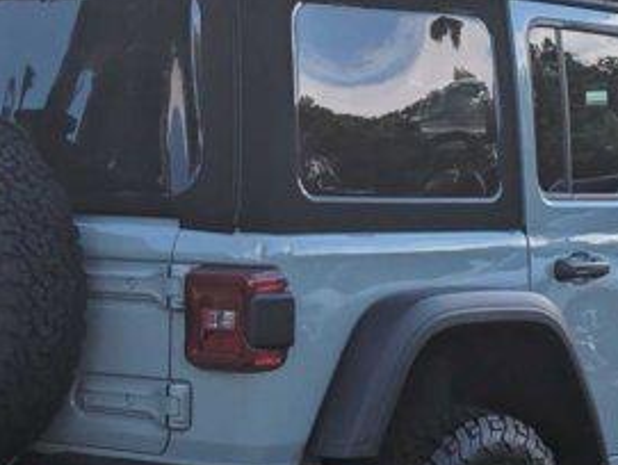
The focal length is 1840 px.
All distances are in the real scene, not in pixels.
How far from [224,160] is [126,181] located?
278 mm

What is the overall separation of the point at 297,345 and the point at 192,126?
0.56 meters

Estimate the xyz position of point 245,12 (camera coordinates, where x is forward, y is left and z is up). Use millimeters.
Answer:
(4139, 142, 488)

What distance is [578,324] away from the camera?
474 centimetres

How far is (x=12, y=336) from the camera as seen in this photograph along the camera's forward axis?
3884mm

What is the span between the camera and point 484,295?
432 cm

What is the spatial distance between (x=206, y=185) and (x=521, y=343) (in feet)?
3.21

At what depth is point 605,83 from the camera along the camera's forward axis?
5057 millimetres

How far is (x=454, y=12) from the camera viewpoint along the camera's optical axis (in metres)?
4.58

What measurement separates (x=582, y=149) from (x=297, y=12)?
3.54ft

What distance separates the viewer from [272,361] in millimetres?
3959

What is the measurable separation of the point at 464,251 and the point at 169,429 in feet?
2.86

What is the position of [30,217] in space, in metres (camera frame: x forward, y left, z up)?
(3.97, 0.60, 0.03)

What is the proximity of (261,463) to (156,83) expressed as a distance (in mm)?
907

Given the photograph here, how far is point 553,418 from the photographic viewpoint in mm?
4774

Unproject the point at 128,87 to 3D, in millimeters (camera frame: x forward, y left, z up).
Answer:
(4279, 415, 332)

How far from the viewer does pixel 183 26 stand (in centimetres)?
421

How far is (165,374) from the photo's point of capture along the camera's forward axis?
4057mm
